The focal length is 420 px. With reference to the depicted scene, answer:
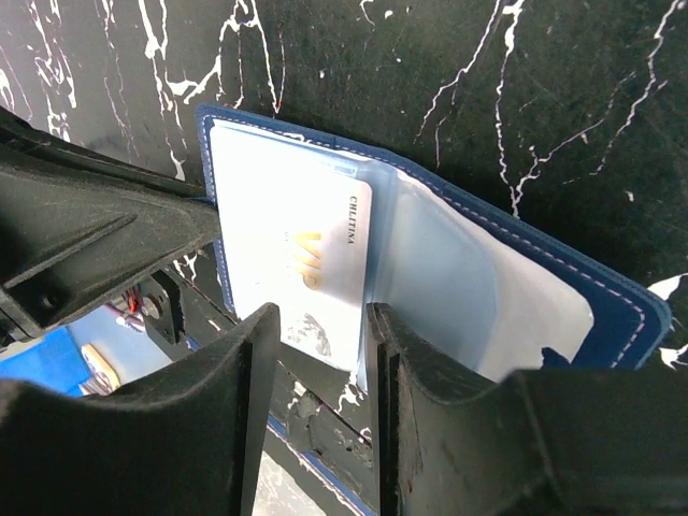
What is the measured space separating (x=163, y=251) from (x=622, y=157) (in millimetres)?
159

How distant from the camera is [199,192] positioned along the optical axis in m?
0.18

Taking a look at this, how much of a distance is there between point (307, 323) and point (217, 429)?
0.343 ft

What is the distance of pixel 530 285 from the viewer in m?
0.10

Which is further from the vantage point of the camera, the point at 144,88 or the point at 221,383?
the point at 144,88

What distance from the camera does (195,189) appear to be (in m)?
0.18

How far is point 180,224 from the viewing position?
0.556 ft

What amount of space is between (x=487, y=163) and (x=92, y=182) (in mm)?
134

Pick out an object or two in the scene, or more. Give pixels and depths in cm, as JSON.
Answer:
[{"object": "card holder", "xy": [484, 280], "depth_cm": 11.0}, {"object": "greyish-white credit card", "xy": [296, 263], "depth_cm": 15.9}]

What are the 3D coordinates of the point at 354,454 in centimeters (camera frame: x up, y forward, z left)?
(-11.0, 24.1, -0.5)

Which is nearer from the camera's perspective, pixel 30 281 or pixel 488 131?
pixel 488 131

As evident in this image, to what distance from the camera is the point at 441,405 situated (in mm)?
50

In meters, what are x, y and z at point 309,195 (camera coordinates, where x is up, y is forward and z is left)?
(0.022, 0.137, 0.012)

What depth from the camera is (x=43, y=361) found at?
642 mm

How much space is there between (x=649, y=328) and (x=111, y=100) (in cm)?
25.5

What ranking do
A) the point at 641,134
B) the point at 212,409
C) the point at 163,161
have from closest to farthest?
the point at 212,409 → the point at 641,134 → the point at 163,161

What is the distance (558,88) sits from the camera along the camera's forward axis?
9.3cm

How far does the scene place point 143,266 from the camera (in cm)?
17.2
